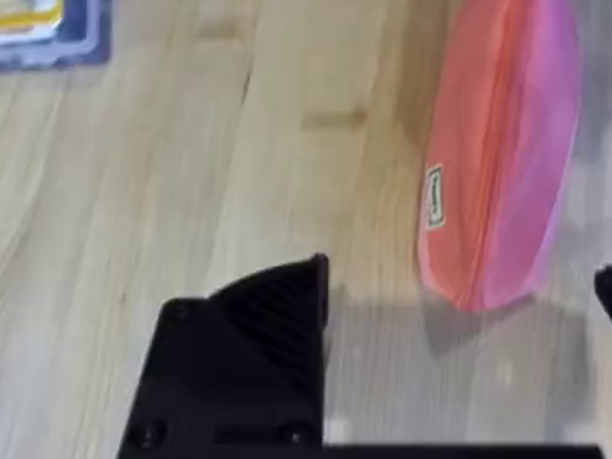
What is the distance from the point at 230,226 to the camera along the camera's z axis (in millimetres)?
411

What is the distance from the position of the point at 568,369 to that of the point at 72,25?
403 millimetres

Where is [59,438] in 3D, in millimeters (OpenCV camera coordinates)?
(-163, 138, 399)

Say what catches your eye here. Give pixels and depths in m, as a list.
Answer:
- small white label (433, 203): 0.342 m

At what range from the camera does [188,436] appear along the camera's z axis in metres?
0.109

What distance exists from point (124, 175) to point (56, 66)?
10.7cm

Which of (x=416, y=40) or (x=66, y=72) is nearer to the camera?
(x=416, y=40)

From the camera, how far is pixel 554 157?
329mm

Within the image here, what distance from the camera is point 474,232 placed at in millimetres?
312

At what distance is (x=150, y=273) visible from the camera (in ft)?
1.353

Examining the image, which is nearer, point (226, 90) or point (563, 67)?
point (563, 67)

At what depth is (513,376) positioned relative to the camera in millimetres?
363

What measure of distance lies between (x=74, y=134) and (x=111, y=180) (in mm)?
48

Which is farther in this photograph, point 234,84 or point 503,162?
point 234,84

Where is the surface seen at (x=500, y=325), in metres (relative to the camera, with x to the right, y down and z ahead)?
(0.123, 0.061, 0.371)

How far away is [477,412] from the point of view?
0.362 m

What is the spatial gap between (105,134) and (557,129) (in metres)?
0.308

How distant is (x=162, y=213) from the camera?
1.380 feet
